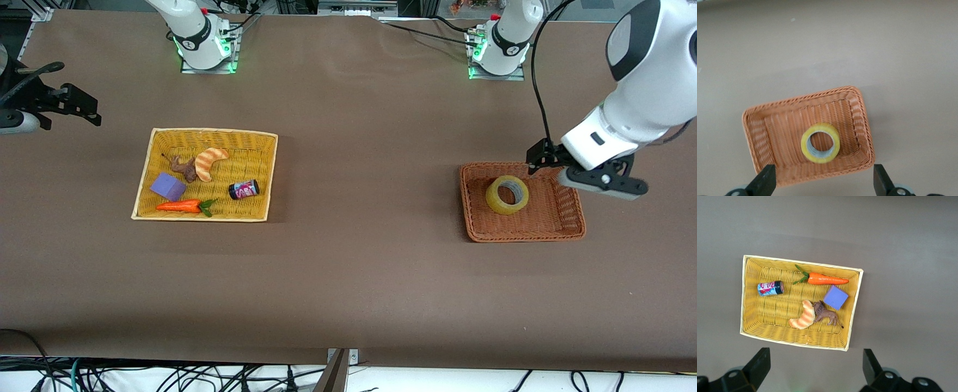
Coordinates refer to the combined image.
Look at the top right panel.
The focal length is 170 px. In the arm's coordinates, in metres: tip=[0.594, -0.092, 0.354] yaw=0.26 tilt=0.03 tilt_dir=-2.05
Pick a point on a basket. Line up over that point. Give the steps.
Basket: at (762, 134)
Going straight down, the gripper lands at: (834, 112)
Error right in the image ≈ -0.223 m
Error up in the image ≈ -0.060 m
Image right, in the arm's axes = (cos(yaw), sin(yaw)) = (cos(0.26), sin(0.26)) = (0.966, 0.257)
Image up, in the arm's axes = (-sin(yaw), cos(yaw)) = (-0.257, 0.966)
Move = error right × image right + error up × image up = -0.223 × (0.966, 0.257) + (-0.060) × (-0.257, 0.966) = (-0.200, -0.115) m
Goal = tip + move = (0.594, -0.092) + (-0.200, -0.115) = (0.394, -0.207) m
Distance to move = √((-0.200)² + (-0.115)²) = 0.231 m
Lined up before moving (within 0.02 m)? 0.231 ≥ 0.02, so no
